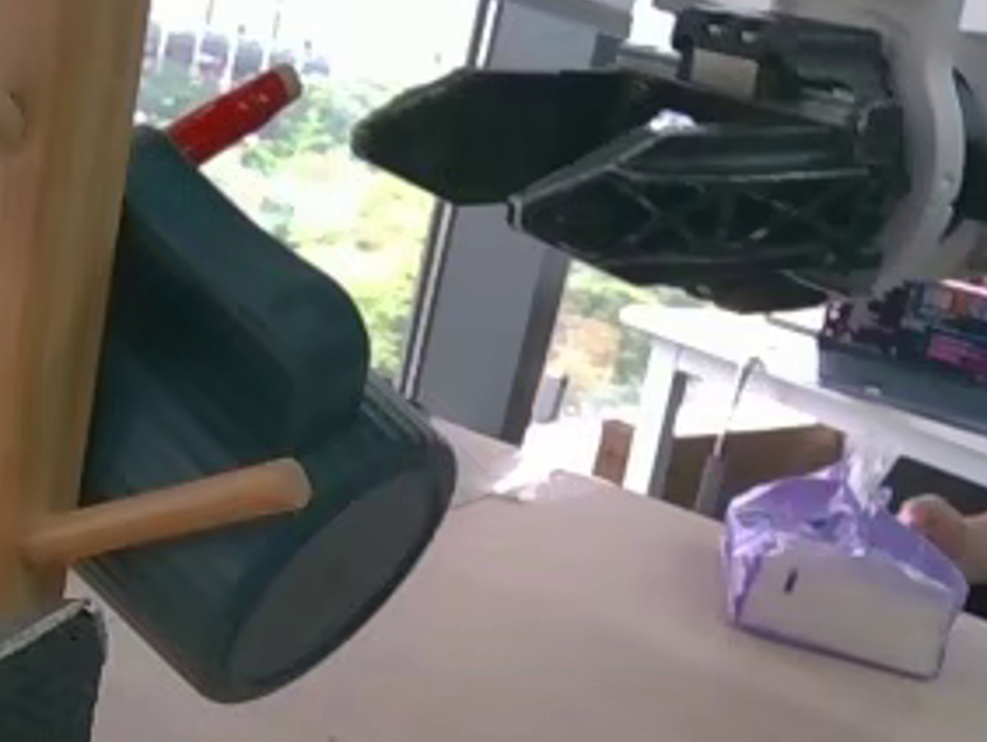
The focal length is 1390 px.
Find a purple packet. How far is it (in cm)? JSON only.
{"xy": [852, 572], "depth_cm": 61.9}
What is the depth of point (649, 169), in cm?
28.2
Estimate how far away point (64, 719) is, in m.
0.094
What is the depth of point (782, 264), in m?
0.314
